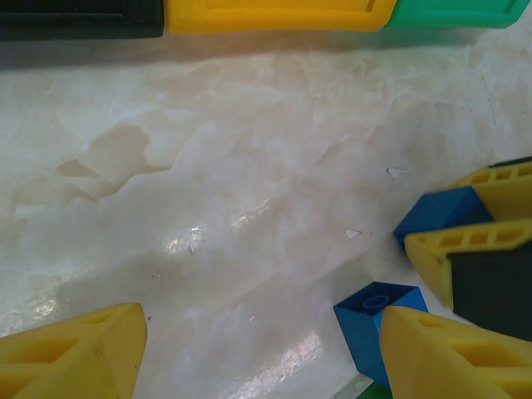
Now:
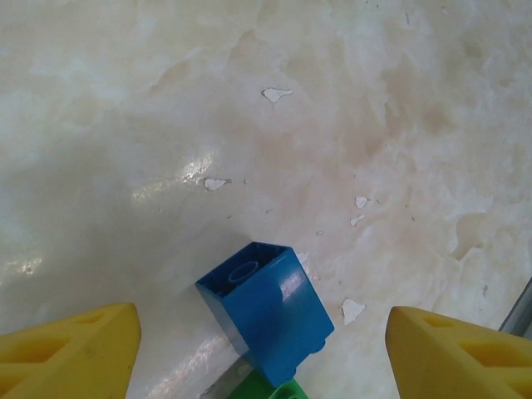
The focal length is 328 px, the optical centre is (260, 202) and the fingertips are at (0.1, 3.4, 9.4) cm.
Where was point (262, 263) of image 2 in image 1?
[392, 298]
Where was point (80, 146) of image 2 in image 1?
[273, 196]
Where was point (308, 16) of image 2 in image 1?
[420, 116]
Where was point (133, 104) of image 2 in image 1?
[305, 171]
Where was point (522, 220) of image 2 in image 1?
out of view
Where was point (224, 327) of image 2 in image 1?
[351, 346]
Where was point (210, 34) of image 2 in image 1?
[356, 126]
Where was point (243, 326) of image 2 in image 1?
[372, 346]
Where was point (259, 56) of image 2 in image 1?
[386, 144]
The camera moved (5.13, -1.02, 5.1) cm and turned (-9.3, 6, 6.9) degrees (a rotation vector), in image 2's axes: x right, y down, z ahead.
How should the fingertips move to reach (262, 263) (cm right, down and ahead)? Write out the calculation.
Same point in image 1: (392, 298)
Lens distortion: small
Without the rotation = (392, 298) rotated by (9.3, -6, -6.9) degrees = (357, 227)
Disparity in x = 357 − 262 = 95 px
Pixels from centre = 357 − 260 = 97 px
Depth = (focal length × move right − pixels from centre × move ahead) ÷ disparity = (328 × 5.13 − 97 × 5.1) ÷ 95 = (1682.64 − 494.7) ÷ 95 = 1187.94 ÷ 95 = 12.5 cm
Right of the camera = (x − centre x) × depth ÷ focal length = (262 − 260) × 12.5 ÷ 328 = 0.1 cm
Down from the camera = (y − centre y) × depth ÷ focal length = (263 − 202) × 12.5 ÷ 328 = 2.3 cm
From the fingertips = (right, down, depth) − fingertips = (0.1, 2.3, 12.5) − (0.1, 3.4, 9.4) = (0.0, -1.1, 3.1) cm
Would the fingertips close on that exact spot? no
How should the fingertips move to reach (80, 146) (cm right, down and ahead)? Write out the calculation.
Same point in image 1: (273, 196)
Lens distortion: small
Without the rotation = (273, 196) rotated by (9.3, -6, -6.9) degrees = (234, 143)
Disparity in x = 234 − 80 = 154 px
Pixels from centre = 234 − 260 = -26 px
Depth = (focal length × move right − pixels from centre × move ahead) ÷ disparity = (328 × 5.13 − (-26) × 5.1) ÷ 154 = (1682.64 − (-132.6)) ÷ 154 = 1815.24 ÷ 154 = 11.8 cm
Right of the camera = (x − centre x) × depth ÷ focal length = (80 − 260) × 11.8 ÷ 328 = -6.5 cm
Down from the camera = (y − centre y) × depth ÷ focal length = (146 − 202) × 11.8 ÷ 328 = -2.0 cm
From the fingertips = (right, down, depth) − fingertips = (-6.5, -2.0, 11.8) − (0.1, 3.4, 9.4) = (-6.6, -5.4, 2.4) cm
Would the fingertips close on that exact spot? no
